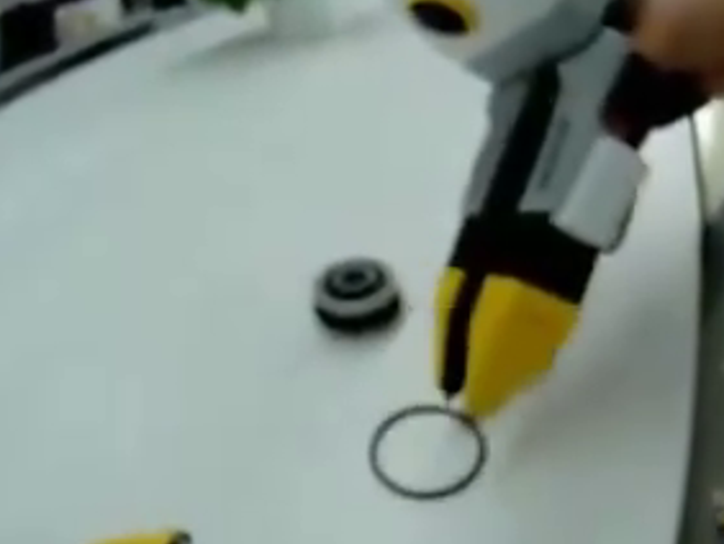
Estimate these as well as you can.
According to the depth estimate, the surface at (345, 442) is 213 millimeters from the camera.
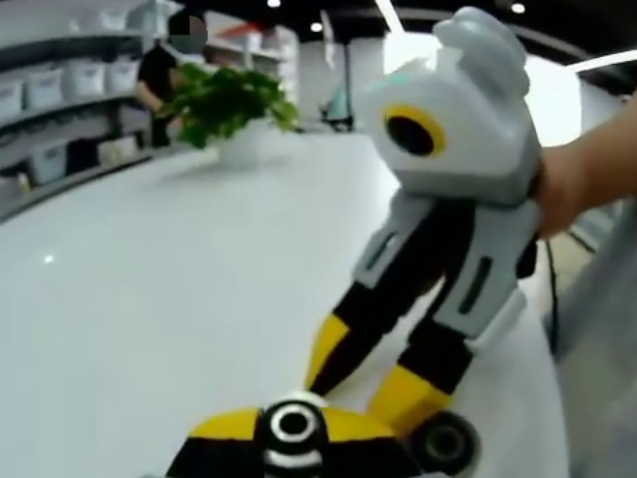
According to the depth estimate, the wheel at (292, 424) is 111 millimeters from the camera.
